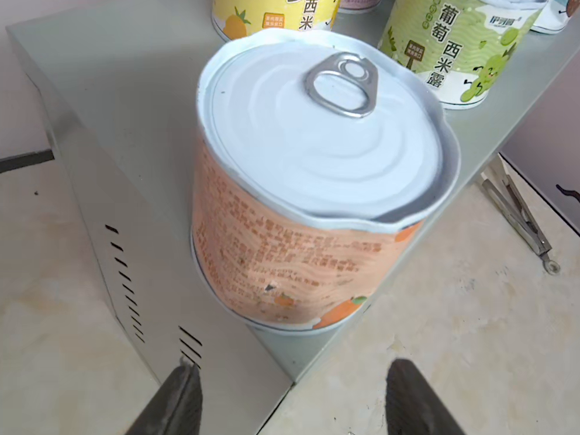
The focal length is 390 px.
the depth at pixel (245, 165) (inches)? -> 3.7
Looking at this photo, what's the depth of pixel (445, 400) (inches)? -> 19.8
Is pixel (175, 86) farther from the camera than pixel (351, 307)? -> yes
How far off is pixel (469, 258) from whoever took this picture (inches)? -> 24.3
How far back from pixel (149, 9) is pixel (420, 301) along the optical axis (inches)? -> 13.5
In three-dimensional space, how far apart are pixel (351, 307) and pixel (469, 258) (inches)? -> 21.6
Estimate the real-world distance between pixel (420, 301) and pixel (245, 165). Measure in inches. -> 20.5
